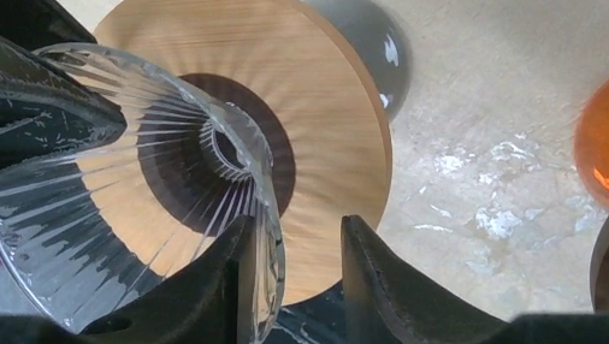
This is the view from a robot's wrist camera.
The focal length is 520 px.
Q1. If I'm looking through this camera, how far away is point (354, 264)?
A1. Approximately 10.4 centimeters.

Q2. Is distance camera to point (182, 107) smaller than 36 centimeters?
A2. Yes.

Q3. Need depth of point (43, 171) from the camera.
A3. Approximately 18.3 centimeters.

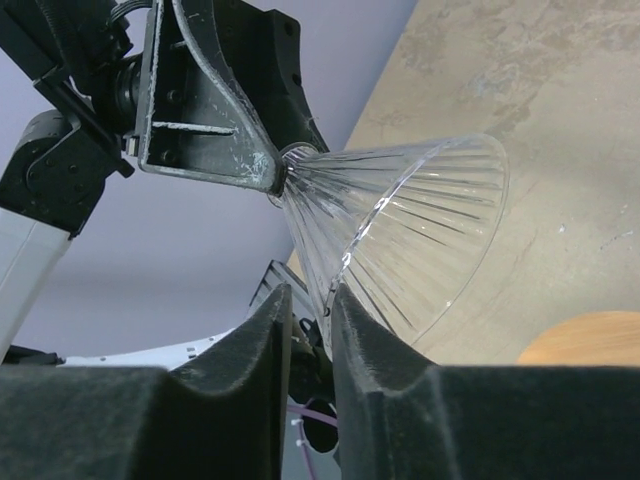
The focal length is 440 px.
Q4. If I'm looking through this camera, how far away is point (112, 291)?
A4. Approximately 67.4 centimeters.

Q5. Is distance camera to point (147, 154) smaller than 50 centimeters?
A5. Yes.

Q6. Need depth of point (320, 180) from the camera.
A6. Approximately 17.6 centimeters.

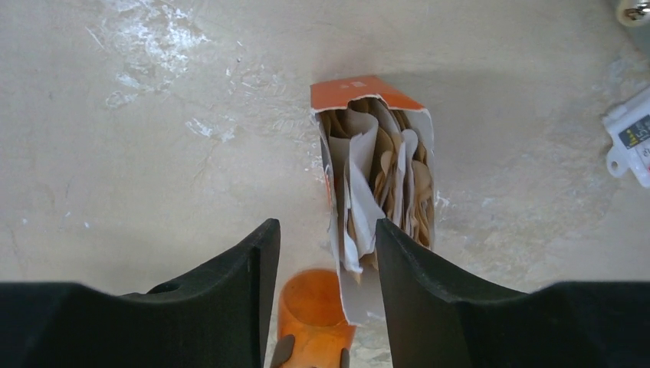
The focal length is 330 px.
Q7. If I'm looking through this camera, how far away is point (287, 123)?
A7. Approximately 29.4 centimeters.

Q8. Is distance camera to point (160, 352) smaller than 10 centimeters?
A8. Yes.

Q9. Need depth of point (380, 340) from the camera.
A9. Approximately 39.6 centimeters.

